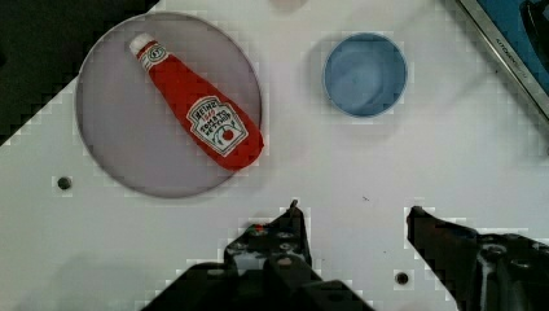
Could you tell me whether the blue bowl at column 365, row 74 would fit into a gap 200mm wide? Return a boolean. Answer: True
How far apart, point to point, are the plate at column 117, row 143 and the blue bowl at column 365, row 74? Answer: ~355mm.
